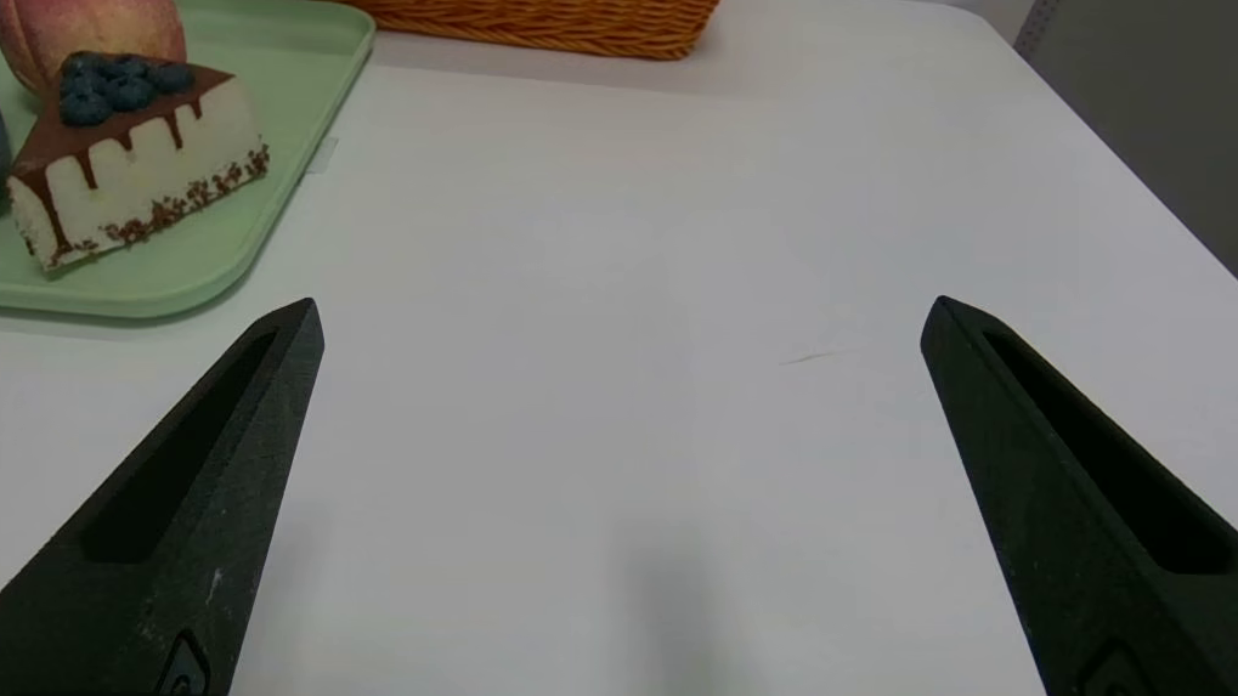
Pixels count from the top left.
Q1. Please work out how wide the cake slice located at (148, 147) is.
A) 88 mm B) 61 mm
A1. A) 88 mm

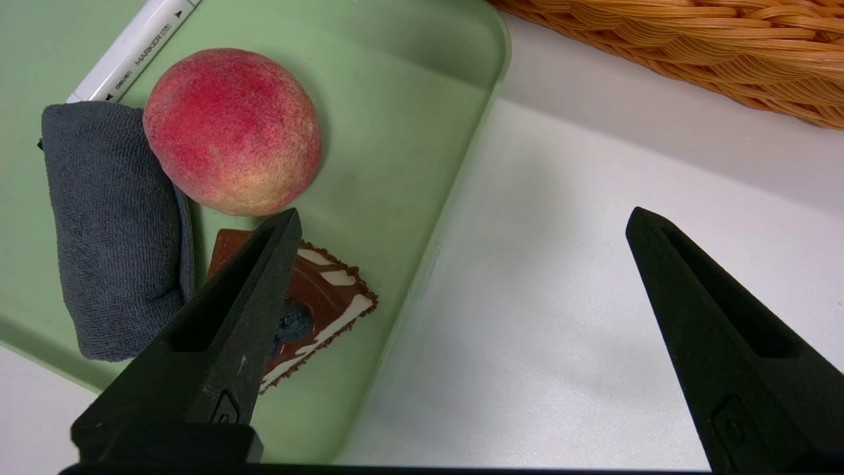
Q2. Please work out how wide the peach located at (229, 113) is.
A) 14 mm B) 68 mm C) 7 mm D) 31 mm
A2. B) 68 mm

